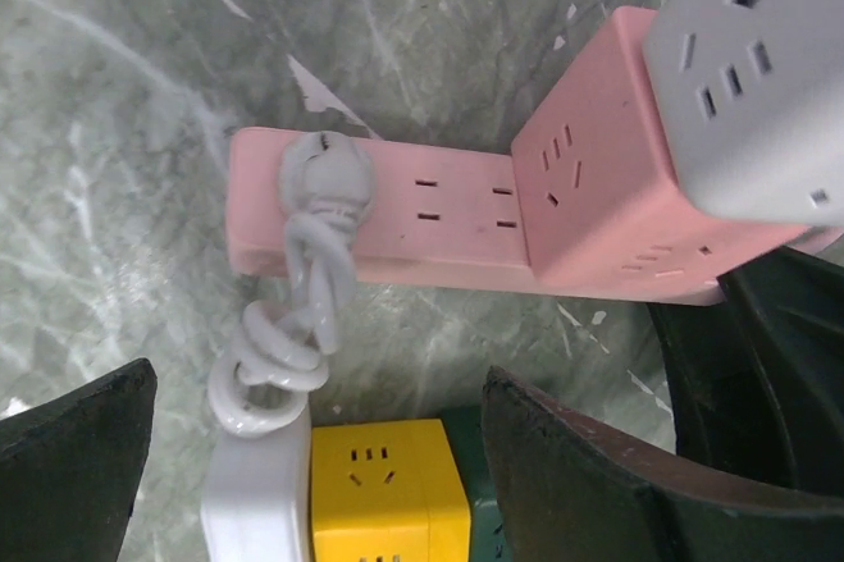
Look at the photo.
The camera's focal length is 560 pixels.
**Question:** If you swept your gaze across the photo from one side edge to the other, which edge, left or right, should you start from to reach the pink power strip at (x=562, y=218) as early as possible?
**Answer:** right

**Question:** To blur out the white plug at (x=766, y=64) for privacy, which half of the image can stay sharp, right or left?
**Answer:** left

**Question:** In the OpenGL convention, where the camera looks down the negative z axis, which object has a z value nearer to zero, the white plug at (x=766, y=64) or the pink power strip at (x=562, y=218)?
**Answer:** the white plug

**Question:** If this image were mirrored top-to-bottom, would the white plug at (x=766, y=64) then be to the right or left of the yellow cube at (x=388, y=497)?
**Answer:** right

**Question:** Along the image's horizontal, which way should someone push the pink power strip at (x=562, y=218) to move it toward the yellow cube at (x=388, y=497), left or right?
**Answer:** left

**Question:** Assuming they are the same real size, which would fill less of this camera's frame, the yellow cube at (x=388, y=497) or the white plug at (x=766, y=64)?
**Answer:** the yellow cube

